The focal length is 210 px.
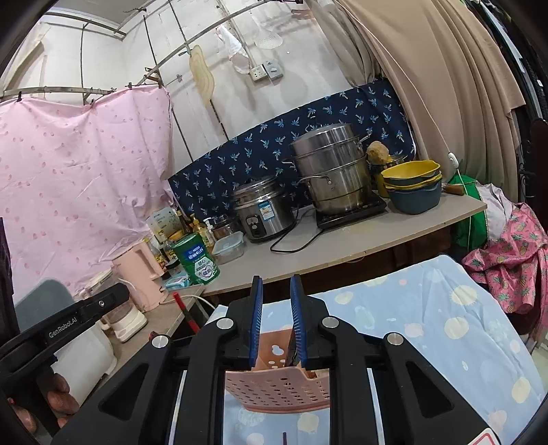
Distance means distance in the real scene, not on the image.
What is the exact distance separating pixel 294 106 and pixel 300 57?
34.0cm

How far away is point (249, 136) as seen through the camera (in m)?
1.059

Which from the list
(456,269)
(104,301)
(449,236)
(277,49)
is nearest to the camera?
(104,301)

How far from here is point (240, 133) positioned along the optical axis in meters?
1.167

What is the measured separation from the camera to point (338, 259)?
1.950ft

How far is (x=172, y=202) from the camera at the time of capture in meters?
1.283

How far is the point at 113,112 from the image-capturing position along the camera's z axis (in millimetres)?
793

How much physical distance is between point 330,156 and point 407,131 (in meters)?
0.522

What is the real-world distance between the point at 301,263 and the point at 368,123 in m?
0.807

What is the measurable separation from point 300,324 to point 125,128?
1321mm

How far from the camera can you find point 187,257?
0.741m

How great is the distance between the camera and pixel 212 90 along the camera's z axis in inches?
33.09

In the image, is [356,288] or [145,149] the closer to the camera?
[356,288]

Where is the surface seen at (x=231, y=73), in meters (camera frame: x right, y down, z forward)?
(-0.272, -0.965, 1.025)

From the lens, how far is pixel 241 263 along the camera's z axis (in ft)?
2.763

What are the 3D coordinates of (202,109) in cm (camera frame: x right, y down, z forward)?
(-46.0, -76.5, 113.5)

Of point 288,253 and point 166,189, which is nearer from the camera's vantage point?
point 288,253

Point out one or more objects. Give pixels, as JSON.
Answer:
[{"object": "dark utensil", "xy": [291, 349]}]
